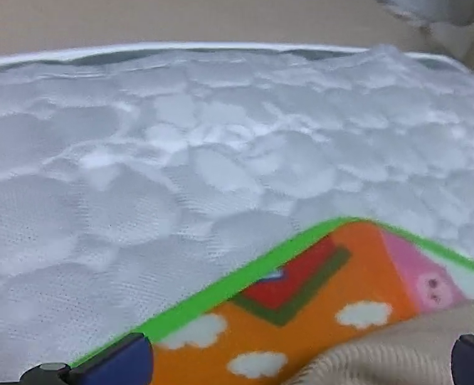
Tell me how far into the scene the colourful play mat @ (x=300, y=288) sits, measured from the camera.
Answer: 27.4 centimetres
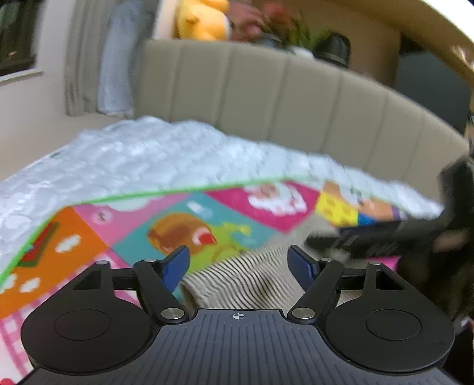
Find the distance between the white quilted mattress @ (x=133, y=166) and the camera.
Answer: 43.7 centimetres
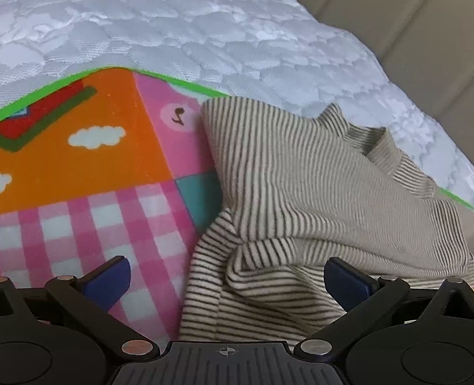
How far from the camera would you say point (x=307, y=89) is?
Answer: 35.5 centimetres
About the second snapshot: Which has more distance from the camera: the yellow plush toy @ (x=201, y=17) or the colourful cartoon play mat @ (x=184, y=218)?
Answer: The yellow plush toy
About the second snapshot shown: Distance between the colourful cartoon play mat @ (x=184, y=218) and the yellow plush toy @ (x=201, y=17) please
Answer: 82.7 centimetres
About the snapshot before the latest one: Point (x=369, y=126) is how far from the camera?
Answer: 64.0 centimetres
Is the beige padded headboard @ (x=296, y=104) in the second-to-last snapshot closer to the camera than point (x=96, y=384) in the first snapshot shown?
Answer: No
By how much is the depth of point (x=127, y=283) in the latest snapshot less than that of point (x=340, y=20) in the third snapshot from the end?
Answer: 94.4 centimetres
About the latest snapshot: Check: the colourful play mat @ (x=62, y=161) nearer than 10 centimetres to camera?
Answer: No
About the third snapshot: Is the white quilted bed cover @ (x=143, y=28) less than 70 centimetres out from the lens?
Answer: Yes
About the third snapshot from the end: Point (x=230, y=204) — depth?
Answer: 32.2 centimetres
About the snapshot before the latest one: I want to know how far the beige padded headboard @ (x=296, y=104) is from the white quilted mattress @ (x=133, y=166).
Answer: 53.2 centimetres
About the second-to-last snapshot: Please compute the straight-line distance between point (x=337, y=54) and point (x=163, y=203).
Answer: 107.9 centimetres
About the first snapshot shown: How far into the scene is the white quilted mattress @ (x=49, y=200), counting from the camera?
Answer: 28.0 centimetres
